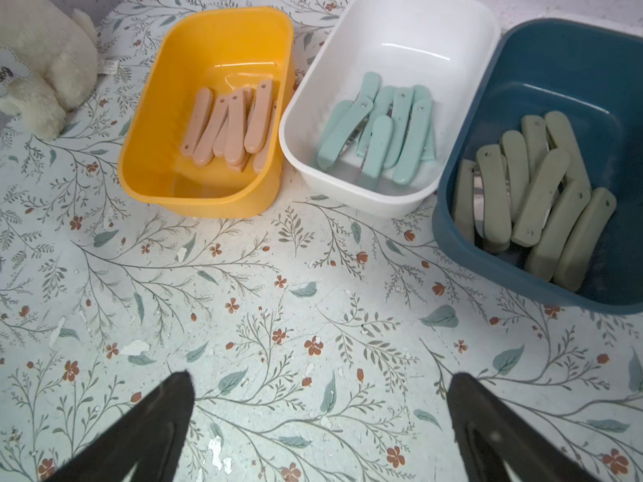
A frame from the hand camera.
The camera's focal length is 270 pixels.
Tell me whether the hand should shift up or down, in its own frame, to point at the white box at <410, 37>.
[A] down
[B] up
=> B
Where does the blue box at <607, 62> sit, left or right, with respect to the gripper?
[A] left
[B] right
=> B
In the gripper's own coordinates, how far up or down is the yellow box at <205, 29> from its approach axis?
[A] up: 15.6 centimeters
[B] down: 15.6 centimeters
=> A
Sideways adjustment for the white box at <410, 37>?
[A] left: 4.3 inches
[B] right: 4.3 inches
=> B
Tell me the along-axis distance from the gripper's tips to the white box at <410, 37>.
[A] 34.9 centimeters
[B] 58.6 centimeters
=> A
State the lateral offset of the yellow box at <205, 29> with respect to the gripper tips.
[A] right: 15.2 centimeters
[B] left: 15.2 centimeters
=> B
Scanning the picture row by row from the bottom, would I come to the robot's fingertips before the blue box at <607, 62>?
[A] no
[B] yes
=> B
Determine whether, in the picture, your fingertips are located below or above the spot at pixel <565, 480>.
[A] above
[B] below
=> A
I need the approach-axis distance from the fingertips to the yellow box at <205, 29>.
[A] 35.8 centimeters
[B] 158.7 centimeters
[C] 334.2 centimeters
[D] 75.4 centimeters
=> A
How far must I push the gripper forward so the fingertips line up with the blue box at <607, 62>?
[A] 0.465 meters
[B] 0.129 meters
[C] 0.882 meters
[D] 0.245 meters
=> D
